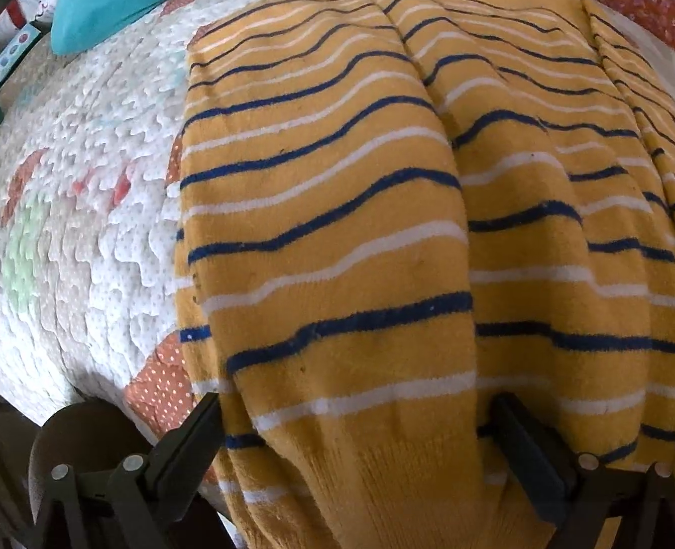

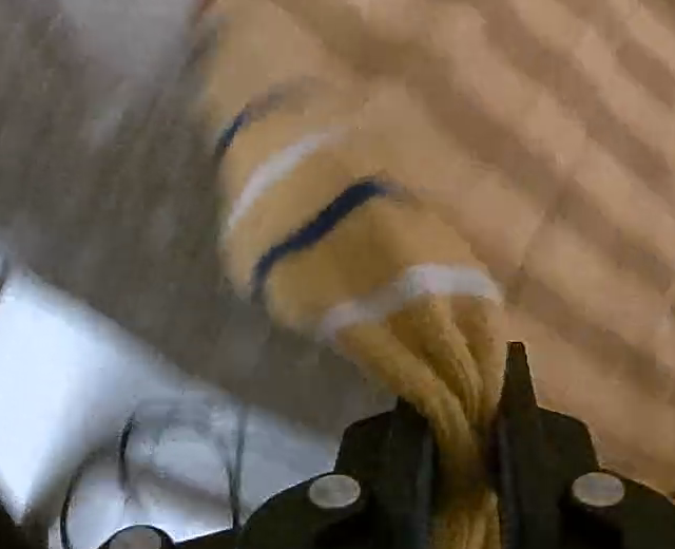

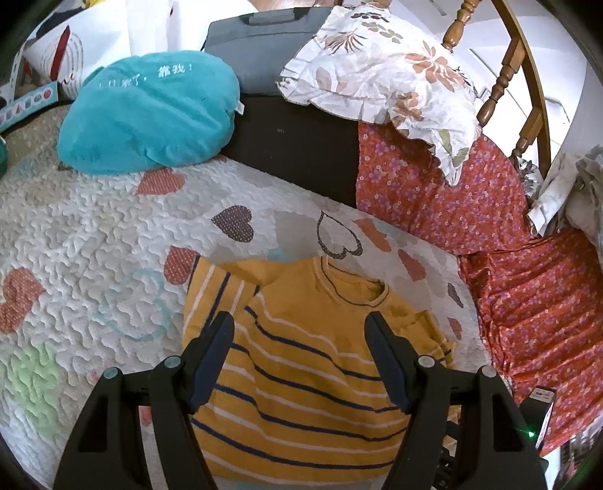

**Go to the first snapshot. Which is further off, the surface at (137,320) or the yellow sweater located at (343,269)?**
surface at (137,320)

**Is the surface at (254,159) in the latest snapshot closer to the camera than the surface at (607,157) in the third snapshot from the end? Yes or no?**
No.

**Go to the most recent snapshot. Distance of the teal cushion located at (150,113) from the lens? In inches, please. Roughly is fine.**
10

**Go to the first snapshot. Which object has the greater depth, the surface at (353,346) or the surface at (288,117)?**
surface at (288,117)

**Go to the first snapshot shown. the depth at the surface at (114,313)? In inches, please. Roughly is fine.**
5

